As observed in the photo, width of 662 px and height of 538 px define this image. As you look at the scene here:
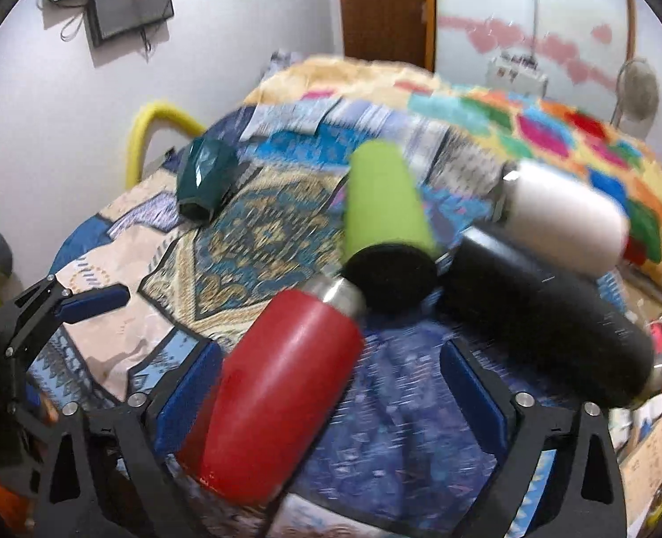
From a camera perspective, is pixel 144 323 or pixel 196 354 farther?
pixel 144 323

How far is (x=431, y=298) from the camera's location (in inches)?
7.74

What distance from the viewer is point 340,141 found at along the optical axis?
18.54 inches

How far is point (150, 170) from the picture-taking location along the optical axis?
1.054 meters

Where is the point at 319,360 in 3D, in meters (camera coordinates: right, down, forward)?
(-0.005, 0.043, 0.124)

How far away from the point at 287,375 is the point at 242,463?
46 mm

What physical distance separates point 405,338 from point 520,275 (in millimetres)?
87

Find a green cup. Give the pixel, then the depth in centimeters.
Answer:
[383,200], 18.3 centimeters

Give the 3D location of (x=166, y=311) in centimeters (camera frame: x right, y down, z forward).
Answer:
(-14.0, 3.6, 20.2)

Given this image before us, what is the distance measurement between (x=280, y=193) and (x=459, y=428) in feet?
0.931

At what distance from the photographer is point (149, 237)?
264mm

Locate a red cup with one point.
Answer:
(276,395)

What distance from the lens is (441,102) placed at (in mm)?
477

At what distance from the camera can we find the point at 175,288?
0.696ft

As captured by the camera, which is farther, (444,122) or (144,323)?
(444,122)

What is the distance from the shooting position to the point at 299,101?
554 mm

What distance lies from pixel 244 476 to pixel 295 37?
2.429 m

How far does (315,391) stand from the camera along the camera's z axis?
4.63 inches

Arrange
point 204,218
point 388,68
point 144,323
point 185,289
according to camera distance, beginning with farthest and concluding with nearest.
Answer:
point 388,68, point 204,218, point 185,289, point 144,323
